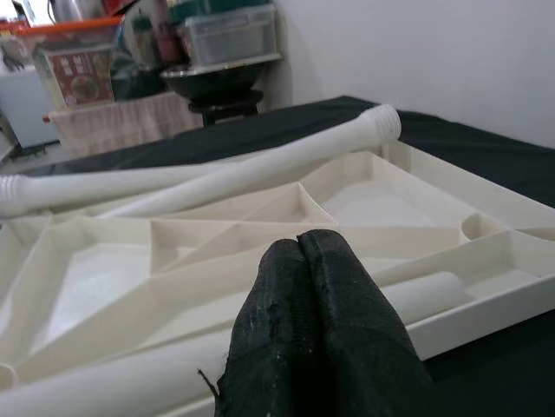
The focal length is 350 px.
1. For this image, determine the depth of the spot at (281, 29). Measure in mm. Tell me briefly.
The spot at (281, 29) sits 1023 mm from the camera.
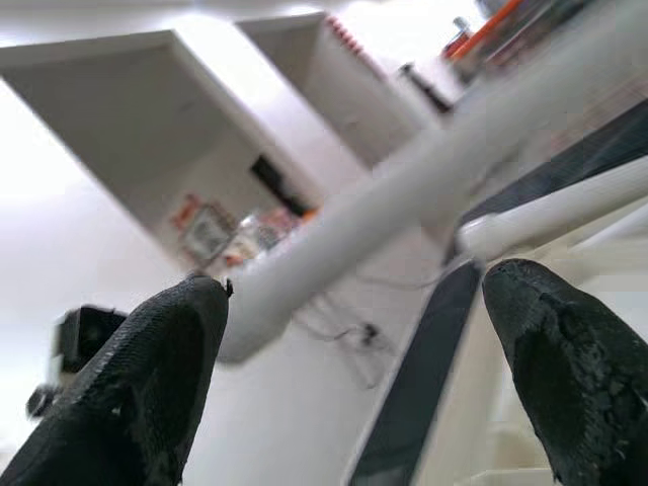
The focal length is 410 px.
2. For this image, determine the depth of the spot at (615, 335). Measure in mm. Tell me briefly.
The spot at (615, 335) sits 64 mm from the camera.
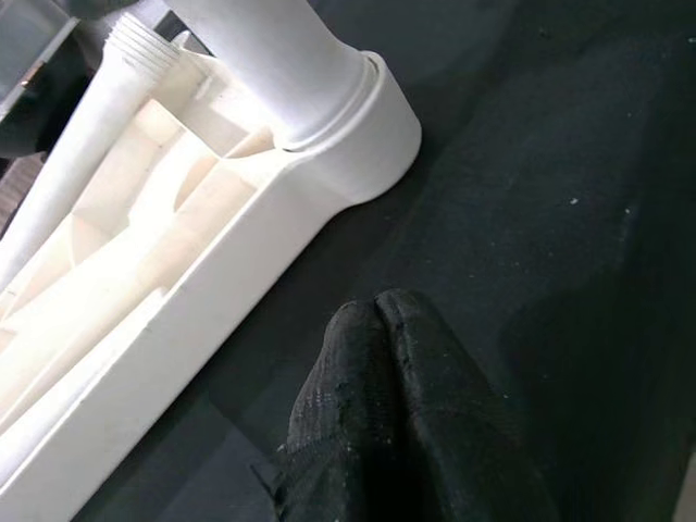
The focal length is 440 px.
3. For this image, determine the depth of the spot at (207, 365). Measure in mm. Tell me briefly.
The spot at (207, 365) sits 175 mm from the camera.
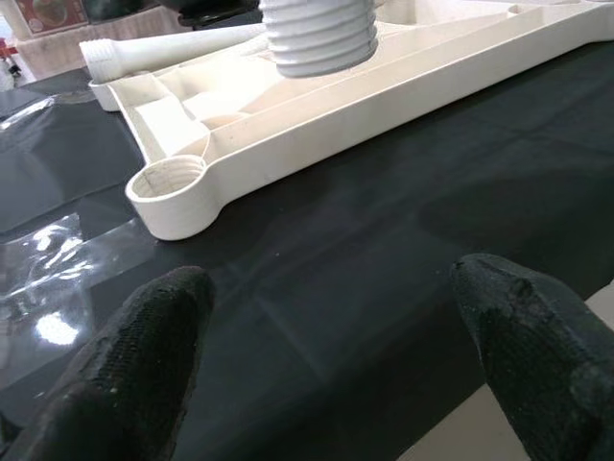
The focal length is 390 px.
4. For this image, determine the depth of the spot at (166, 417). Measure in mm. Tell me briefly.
The spot at (166, 417) sits 71 mm from the camera.
